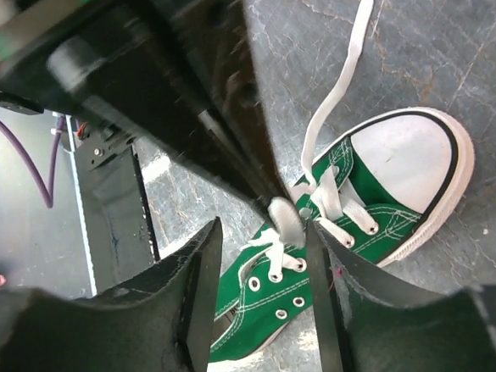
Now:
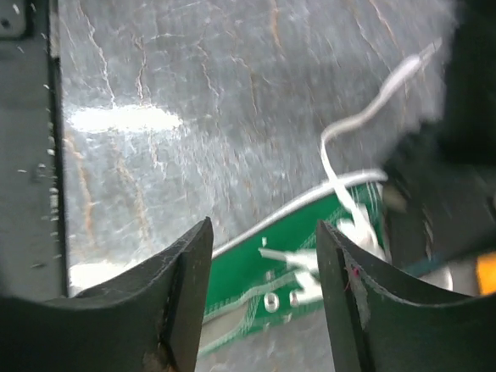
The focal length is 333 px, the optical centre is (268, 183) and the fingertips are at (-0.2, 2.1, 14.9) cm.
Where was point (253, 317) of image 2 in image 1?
[244, 302]
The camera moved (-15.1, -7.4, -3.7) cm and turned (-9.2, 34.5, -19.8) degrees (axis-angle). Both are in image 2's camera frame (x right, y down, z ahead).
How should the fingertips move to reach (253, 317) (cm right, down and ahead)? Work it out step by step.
In image 1: (244, 302)
Lens distortion: small
With the camera's turn undone = (244, 302) rotated by (9.2, -34.5, 19.8) degrees = (-32, 211)
Disparity in x = -32 − 253 = -285 px
Pixels from centre = -32 − 268 = -300 px
Depth = (focal length × move right − pixels from centre × move ahead) / disparity = (333 × (-15.1) − (-300) × (-3.7)) / (-285) = (-5028.3 − 1110) / (-285) = -6138.3 / (-285) = 21.5 cm
Right of the camera = (x − centre x) × depth / focal length = (253 − 268) × 21.5 / 333 = -1.0 cm
Down from the camera = (y − centre y) × depth / focal length = (317 − 183) × 21.5 / 333 = 8.7 cm
From the fingertips = (right, down, depth) − fingertips = (-1.0, 8.7, 21.5) − (-0.2, 2.1, 14.9) = (-0.8, 6.6, 6.6) cm
If I closed now, would that point be between the fingertips? no
